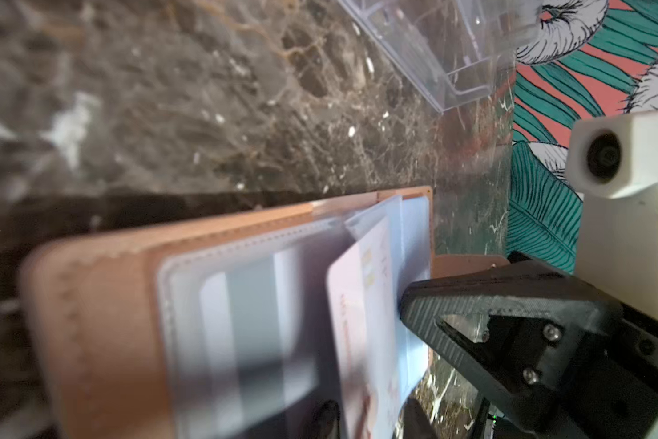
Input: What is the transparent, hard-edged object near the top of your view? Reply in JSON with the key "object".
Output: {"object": "clear plastic container"}
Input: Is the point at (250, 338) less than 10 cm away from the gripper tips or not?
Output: Yes.
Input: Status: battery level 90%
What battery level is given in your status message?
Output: The battery level is 90%.
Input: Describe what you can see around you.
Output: A tan holder with a clear, stitched window lies open in front of my black gripper, with a pale card at the gripper's tip. Part of a clear plastic container is near the top, and a colourful leaf-patterned fabric or backdrop is in the upper right. A white device with a dark round lens or opening is at the right side.
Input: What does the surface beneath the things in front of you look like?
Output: It is a dark brown-grey, marble-patterned surface with pale flecks and veins.
